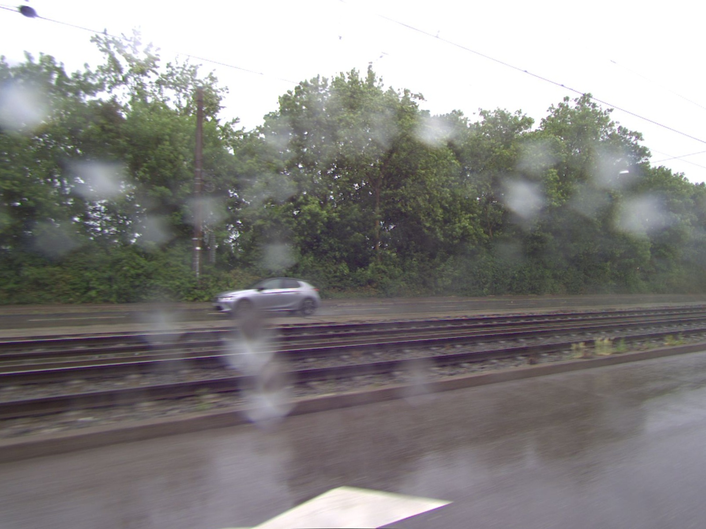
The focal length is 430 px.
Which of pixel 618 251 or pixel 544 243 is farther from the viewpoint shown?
pixel 618 251

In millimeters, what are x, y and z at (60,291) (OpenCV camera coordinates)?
(-13754, 1214, 20240)

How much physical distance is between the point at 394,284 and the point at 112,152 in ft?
61.3

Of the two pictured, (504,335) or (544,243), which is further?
(544,243)

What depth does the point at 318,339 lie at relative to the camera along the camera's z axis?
26.6 ft

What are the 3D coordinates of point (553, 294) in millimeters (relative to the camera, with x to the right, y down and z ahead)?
(16259, 2327, 35505)

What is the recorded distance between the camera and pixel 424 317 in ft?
41.7

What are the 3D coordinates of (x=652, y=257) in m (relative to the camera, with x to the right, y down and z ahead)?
(37.07, -0.87, 54.14)

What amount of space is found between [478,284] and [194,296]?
2248 centimetres

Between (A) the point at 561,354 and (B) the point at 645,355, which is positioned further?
(B) the point at 645,355

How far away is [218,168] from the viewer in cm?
2757

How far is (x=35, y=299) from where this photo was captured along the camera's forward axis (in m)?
19.5

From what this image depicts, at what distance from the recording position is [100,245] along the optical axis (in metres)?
21.7

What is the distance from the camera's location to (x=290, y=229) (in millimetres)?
26867

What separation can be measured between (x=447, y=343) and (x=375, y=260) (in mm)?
22147

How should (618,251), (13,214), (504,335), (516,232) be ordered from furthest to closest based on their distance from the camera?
(618,251), (516,232), (13,214), (504,335)

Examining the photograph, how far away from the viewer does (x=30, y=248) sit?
64.9ft

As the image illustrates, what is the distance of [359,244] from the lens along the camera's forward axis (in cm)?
3072

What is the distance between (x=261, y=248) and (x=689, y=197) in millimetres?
57648

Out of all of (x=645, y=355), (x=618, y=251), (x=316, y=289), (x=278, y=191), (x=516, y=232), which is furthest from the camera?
(x=618, y=251)

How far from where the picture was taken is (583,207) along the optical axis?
40.4 meters

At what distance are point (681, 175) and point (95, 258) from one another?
6692cm

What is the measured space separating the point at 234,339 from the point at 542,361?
546 centimetres
